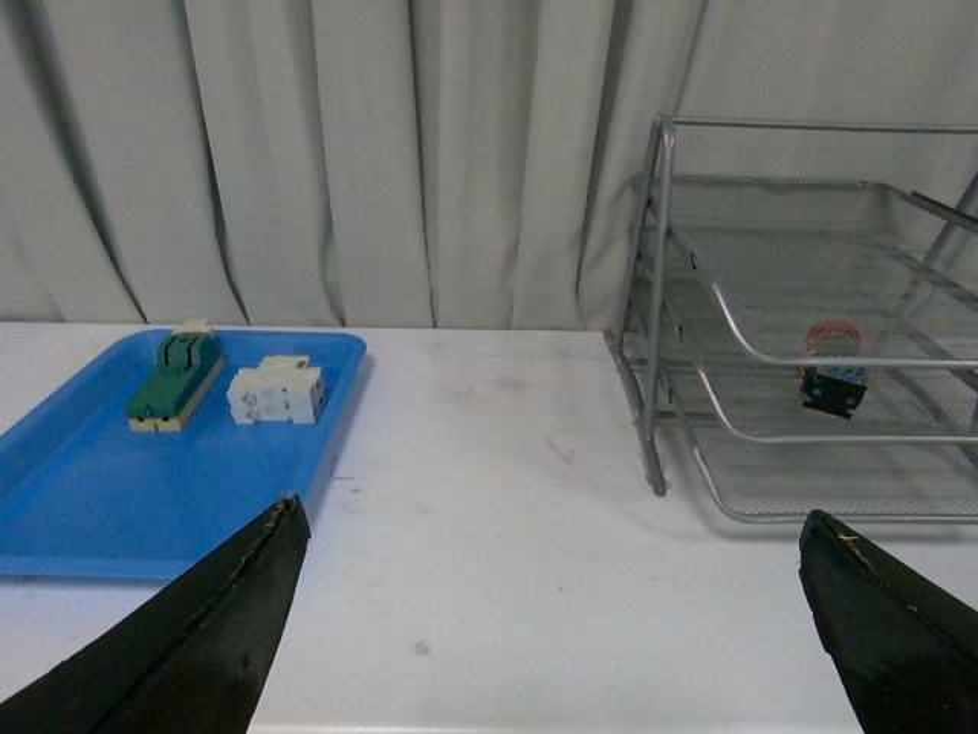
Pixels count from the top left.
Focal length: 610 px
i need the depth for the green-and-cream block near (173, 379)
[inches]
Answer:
That's 23 in.
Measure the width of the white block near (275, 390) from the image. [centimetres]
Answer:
The white block near (275, 390): about 9 cm.
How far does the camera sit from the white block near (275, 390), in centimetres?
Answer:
It's about 56 cm away.
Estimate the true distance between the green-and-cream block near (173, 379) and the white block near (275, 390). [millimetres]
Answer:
It's about 111 mm.
